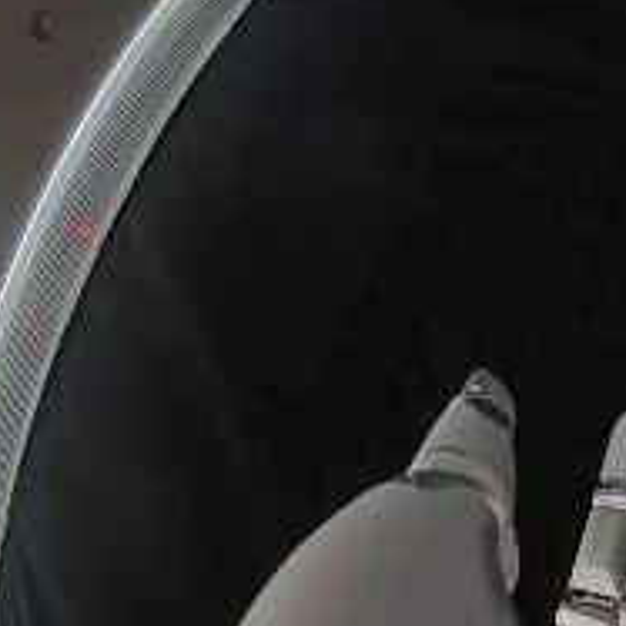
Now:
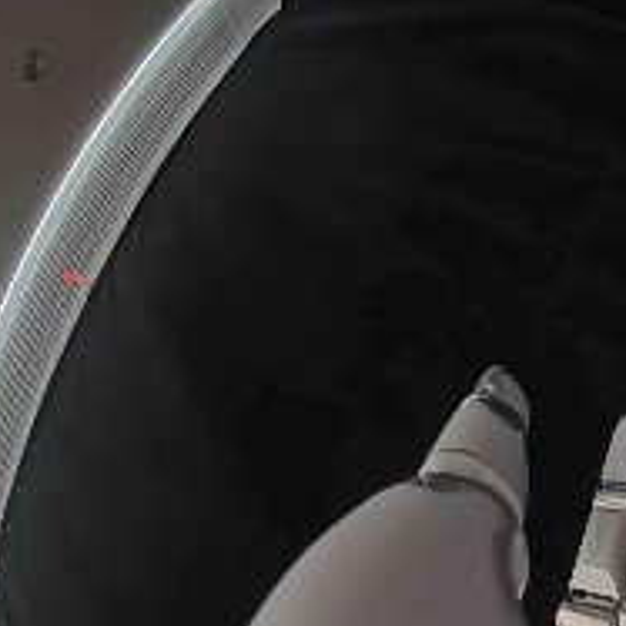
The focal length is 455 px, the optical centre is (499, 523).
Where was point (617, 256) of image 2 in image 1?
out of view
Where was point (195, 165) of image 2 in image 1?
[205, 116]
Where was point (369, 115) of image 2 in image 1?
[380, 62]
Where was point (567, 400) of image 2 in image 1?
[577, 335]
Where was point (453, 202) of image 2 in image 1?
[465, 145]
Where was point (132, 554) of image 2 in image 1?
[150, 495]
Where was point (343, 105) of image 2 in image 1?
[353, 52]
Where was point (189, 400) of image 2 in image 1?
[205, 343]
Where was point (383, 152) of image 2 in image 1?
[394, 97]
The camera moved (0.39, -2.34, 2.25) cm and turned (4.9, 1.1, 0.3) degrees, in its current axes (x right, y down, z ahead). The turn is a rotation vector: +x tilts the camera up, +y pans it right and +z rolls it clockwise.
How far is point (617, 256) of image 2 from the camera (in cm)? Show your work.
In image 1: out of view, so can't triangulate
Estimated depth ≈ 63.5 cm
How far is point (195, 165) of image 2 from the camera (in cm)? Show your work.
In image 1: (205, 116)
Lens distortion: too large to triangulate
Estimated depth ≈ 84.3 cm
